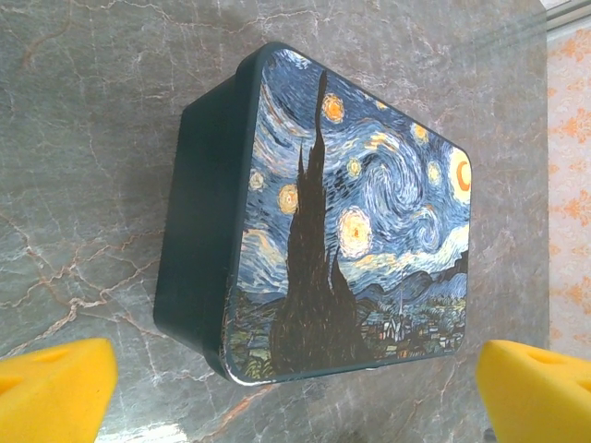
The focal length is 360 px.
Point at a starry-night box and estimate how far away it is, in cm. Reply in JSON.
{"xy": [315, 260], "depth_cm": 14.7}
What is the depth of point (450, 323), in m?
0.215
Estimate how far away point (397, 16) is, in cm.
32.3
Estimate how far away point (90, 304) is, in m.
0.161
